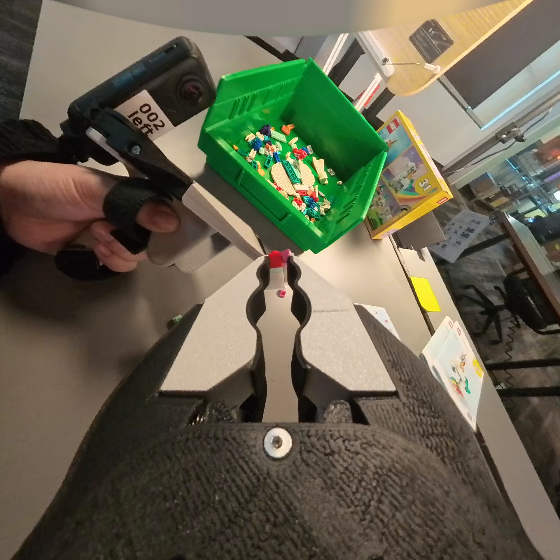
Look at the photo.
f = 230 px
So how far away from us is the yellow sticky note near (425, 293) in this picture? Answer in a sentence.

I'd estimate 51.5cm.

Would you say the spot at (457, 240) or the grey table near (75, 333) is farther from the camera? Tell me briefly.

The spot at (457, 240).

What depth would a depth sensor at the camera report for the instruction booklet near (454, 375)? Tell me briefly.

Around 43.4cm.

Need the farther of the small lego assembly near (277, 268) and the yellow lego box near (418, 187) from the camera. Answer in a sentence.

The yellow lego box is farther.

